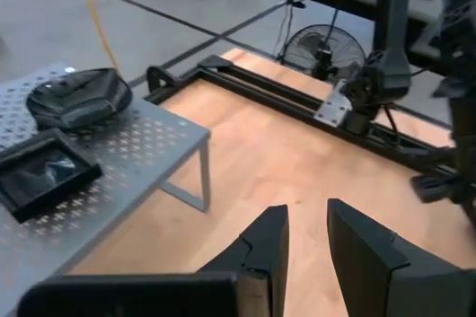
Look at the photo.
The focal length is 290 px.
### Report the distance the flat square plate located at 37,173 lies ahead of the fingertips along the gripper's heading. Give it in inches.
Approx. 4.4 inches

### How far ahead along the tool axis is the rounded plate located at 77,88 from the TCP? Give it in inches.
Approx. 8.0 inches

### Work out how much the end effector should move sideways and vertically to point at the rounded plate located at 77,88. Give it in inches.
8.4 inches left, 0.9 inches up

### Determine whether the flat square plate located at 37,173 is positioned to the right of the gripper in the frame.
Nope

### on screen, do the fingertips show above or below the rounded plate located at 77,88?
Below

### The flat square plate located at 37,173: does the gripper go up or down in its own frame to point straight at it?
Down

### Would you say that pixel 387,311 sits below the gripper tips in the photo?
Yep

